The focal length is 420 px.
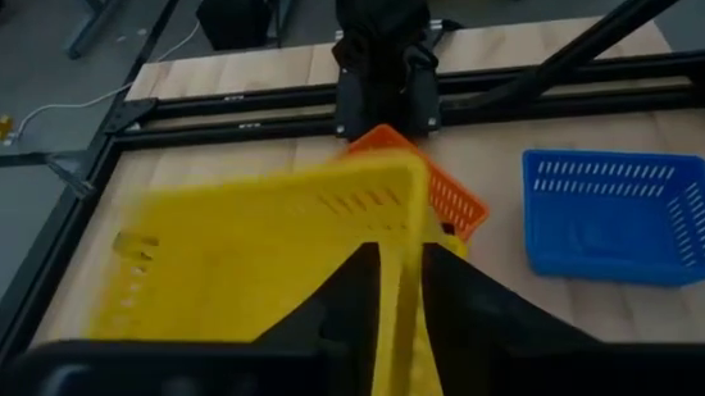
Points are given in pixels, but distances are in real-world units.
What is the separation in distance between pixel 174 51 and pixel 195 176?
2060 mm

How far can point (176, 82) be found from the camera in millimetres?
641

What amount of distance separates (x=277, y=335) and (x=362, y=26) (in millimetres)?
372

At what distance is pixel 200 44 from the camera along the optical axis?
2.271m

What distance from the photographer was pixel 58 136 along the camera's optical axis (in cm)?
202.1

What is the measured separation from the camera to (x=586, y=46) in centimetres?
40.1

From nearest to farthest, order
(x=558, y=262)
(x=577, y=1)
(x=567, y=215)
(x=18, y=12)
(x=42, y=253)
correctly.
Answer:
(x=558, y=262)
(x=567, y=215)
(x=42, y=253)
(x=577, y=1)
(x=18, y=12)

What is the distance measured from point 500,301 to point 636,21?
425mm

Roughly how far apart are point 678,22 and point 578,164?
1.965m

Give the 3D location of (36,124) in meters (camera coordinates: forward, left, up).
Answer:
(2.104, 1.569, 0.364)

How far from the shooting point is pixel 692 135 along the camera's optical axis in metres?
0.431

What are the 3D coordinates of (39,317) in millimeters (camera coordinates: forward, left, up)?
(442, 326, -124)

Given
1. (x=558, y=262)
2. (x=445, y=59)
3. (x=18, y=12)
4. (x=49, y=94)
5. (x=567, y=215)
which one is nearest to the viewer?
(x=558, y=262)

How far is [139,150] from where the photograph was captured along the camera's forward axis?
1.852ft

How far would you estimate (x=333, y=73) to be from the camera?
1.930 feet

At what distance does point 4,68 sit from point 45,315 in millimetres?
2776

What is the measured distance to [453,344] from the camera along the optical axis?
3.17 inches

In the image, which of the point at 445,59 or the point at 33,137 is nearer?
the point at 445,59

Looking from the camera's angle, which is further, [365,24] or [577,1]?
[577,1]

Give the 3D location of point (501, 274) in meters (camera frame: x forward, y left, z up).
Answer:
(0.382, -0.140, -0.072)

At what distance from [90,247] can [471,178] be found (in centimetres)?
43.8

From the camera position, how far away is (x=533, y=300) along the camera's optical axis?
1.193ft
